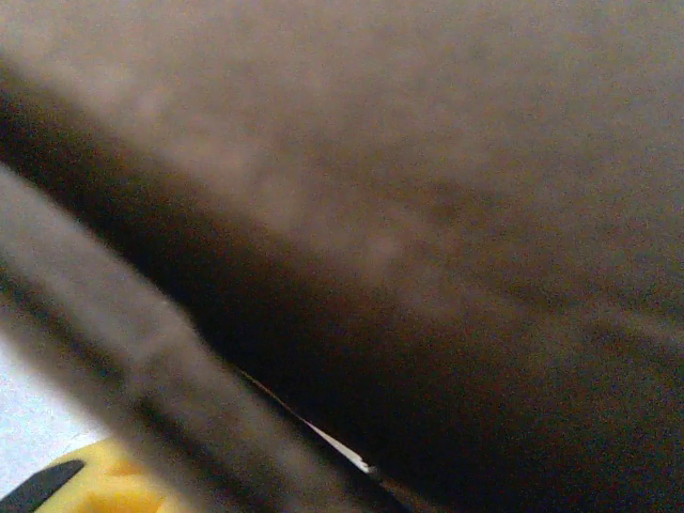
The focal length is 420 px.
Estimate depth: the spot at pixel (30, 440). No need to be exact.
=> Somewhere near 6 inches.
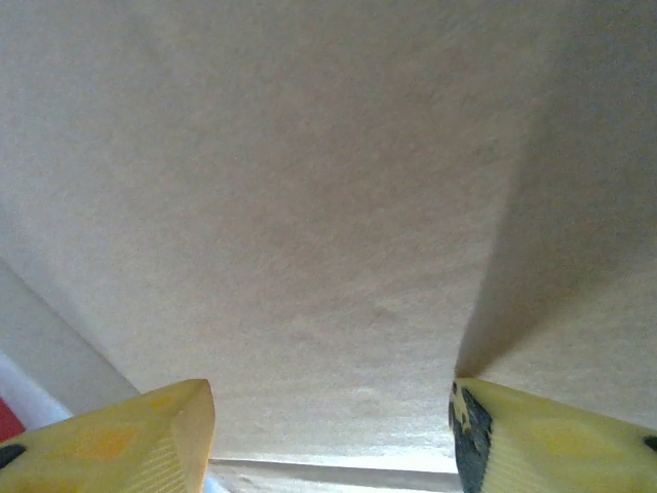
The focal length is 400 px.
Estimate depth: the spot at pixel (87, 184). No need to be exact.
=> Somewhere near 4 inches.
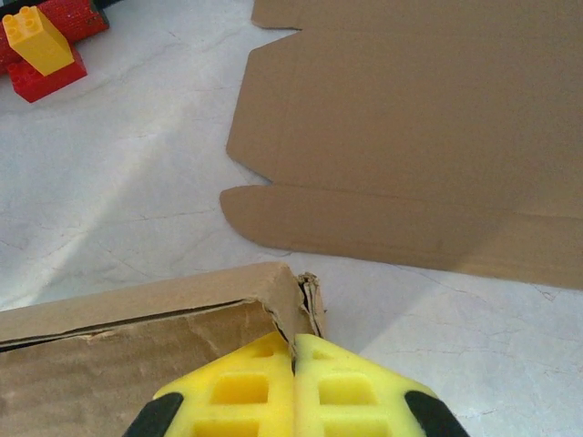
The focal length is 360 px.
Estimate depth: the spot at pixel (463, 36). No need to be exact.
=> Somewhere near 12 inches.
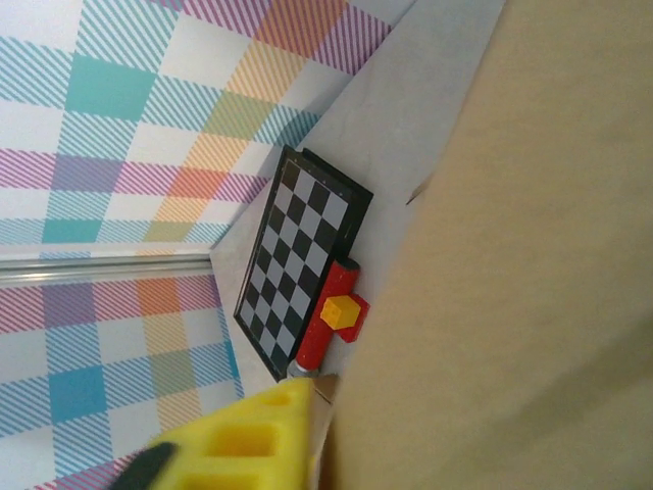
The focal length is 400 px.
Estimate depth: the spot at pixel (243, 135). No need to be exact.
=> Somewhere near 25 inches.
